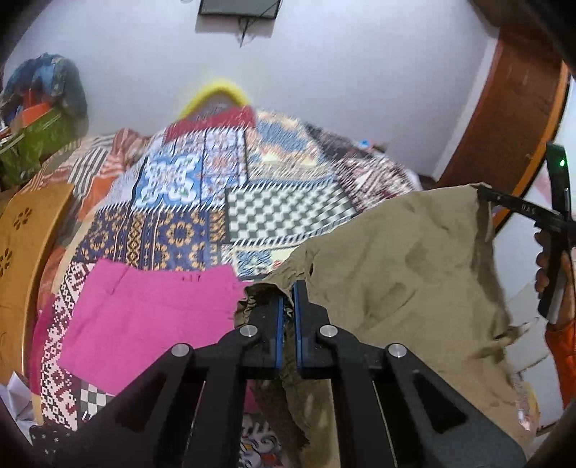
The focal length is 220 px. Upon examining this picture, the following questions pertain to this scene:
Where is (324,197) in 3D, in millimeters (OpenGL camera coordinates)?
(66, 63, -392)

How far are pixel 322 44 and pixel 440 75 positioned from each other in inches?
41.44

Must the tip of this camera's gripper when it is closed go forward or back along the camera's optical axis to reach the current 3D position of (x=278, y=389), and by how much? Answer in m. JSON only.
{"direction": "back", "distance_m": 0.034}

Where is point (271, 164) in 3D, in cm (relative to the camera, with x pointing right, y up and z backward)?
(-3.1, 12.9, -40.4)

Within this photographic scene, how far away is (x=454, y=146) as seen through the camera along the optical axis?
1.63 m

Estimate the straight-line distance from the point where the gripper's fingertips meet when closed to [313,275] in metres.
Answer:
0.02

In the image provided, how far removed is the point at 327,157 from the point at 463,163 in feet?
6.57

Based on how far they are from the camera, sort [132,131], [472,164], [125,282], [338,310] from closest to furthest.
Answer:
[338,310], [125,282], [132,131], [472,164]

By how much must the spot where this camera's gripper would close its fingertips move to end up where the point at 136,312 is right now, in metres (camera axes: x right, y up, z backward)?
(-0.166, -0.053, -0.059)

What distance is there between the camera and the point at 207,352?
0.07m

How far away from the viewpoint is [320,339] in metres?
0.07

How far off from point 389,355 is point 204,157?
1.361 feet

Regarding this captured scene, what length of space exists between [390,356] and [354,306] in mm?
66

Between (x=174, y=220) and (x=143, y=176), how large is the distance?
13.9 centimetres

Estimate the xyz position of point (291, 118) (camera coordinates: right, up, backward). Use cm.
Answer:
(0.9, 32.7, -57.3)

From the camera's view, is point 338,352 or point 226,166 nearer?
point 338,352

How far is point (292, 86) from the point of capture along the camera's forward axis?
43.43 inches

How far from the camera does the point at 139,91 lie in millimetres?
834

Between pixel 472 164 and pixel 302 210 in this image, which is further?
pixel 472 164

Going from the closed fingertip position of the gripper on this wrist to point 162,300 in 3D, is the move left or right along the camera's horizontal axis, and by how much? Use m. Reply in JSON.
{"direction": "left", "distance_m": 0.143}

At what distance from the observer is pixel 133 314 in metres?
0.19

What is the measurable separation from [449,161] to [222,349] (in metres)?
2.48

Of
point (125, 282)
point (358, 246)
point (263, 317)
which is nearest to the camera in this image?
point (263, 317)

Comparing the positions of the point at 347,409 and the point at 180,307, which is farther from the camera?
the point at 180,307

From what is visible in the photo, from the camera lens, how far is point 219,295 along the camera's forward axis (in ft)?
0.79

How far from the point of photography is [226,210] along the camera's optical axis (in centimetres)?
34.3

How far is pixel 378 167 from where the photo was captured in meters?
0.45
